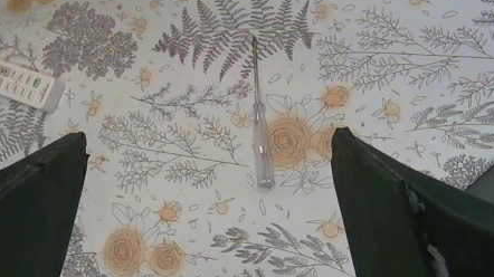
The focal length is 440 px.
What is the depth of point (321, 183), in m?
0.35
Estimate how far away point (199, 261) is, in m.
0.36
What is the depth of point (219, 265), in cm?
35.4
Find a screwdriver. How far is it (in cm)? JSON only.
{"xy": [265, 179], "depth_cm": 35.8}
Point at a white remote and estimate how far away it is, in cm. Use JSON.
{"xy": [37, 89], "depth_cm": 44.9}
